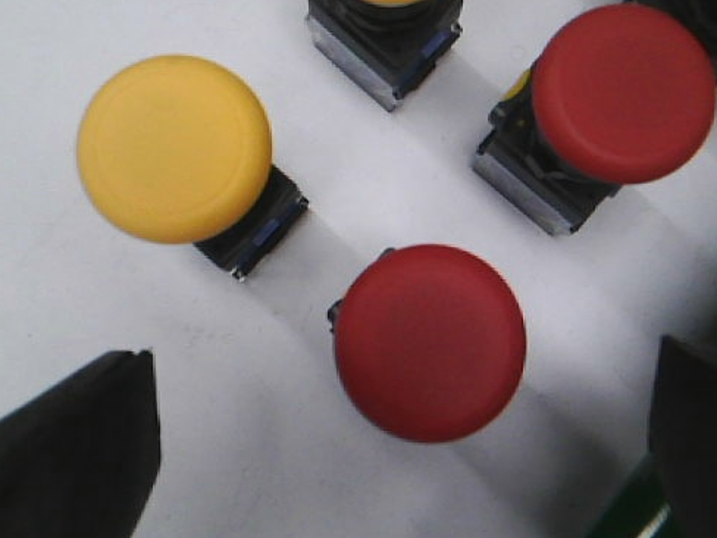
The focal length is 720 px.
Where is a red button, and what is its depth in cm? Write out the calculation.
Pixel: (432, 341)
Edges: (414, 245), (446, 441)
Size in the image = √((446 − 414)² + (441 − 245)²) = 199 px
True size ≈ 3.8 cm
Depth = focal length × true size ÷ size in the image = 720 × 3.8 ÷ 199 = 13.7 cm
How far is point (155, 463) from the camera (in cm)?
10.1
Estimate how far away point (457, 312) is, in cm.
14.1
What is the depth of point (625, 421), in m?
0.21
